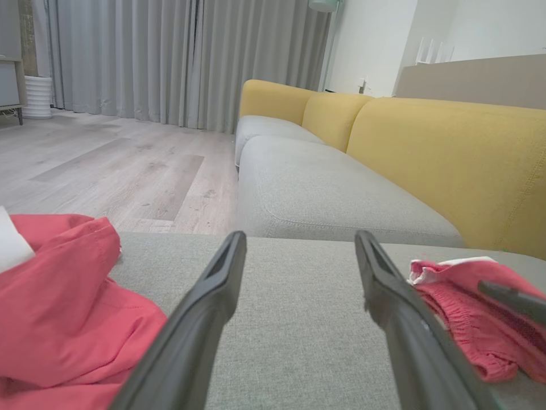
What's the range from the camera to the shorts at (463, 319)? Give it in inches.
9.1
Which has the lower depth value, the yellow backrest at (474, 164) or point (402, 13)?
yellow backrest at (474, 164)
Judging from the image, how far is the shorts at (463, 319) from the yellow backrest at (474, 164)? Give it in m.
0.680
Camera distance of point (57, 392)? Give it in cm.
15.7
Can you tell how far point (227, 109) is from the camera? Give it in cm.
344.2
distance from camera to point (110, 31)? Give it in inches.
119.6
